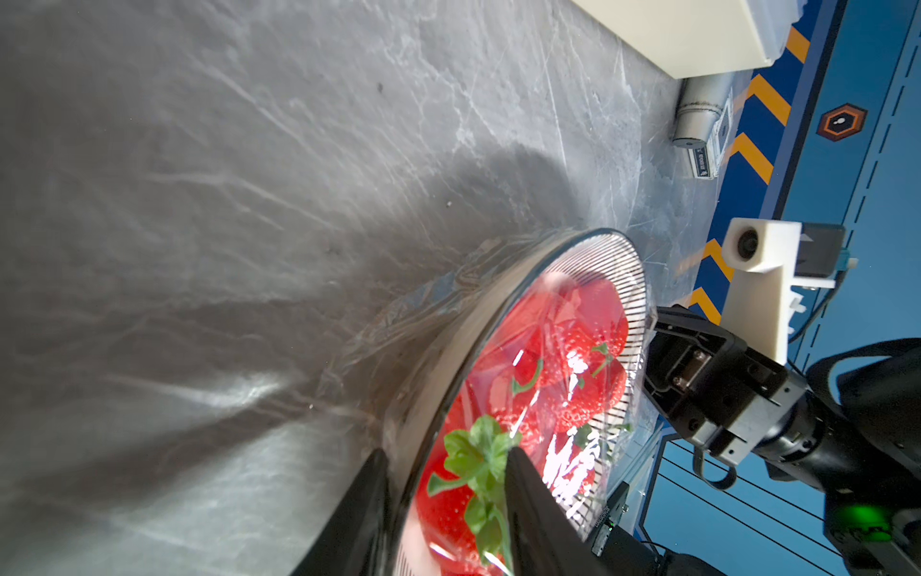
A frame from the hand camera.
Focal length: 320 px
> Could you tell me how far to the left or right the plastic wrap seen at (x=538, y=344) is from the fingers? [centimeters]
right: 3.4 cm
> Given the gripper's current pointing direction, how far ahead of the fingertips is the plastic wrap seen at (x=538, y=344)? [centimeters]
3.8 cm
